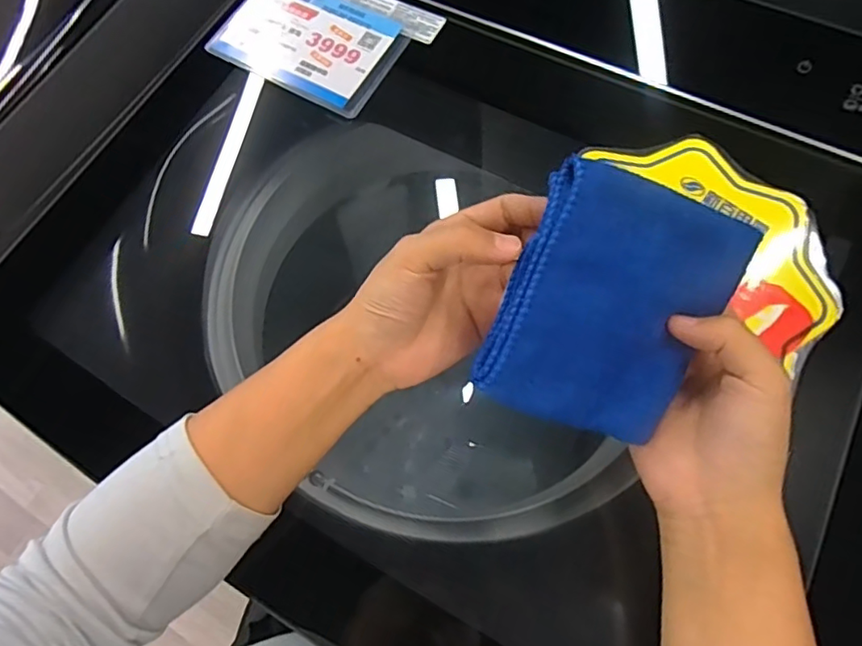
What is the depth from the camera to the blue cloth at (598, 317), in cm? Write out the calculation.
Edges: (665, 186), (563, 424)
Actual size parallel to the image plane ≈ 13.0 cm
Size in the image = √((665 - 563)² + (424 - 186)²) = 259 px
Focal length ≈ 560 px
Depth = focal length × actual size / size in the image = 560 × 13.0 / 259 = 28.1 cm
